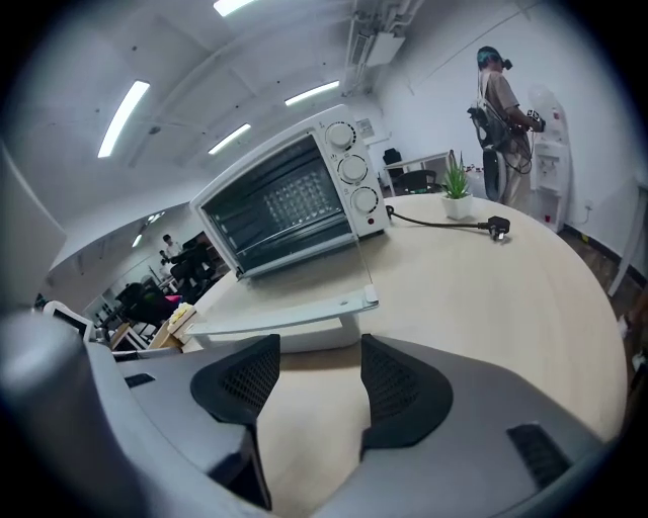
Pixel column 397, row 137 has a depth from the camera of 3159 mm.
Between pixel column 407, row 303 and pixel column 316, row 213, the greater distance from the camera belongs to pixel column 316, row 213.
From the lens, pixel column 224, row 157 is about 3610 mm away.
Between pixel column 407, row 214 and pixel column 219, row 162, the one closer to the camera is pixel column 407, row 214.
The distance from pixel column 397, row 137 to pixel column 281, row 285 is 4860 mm.
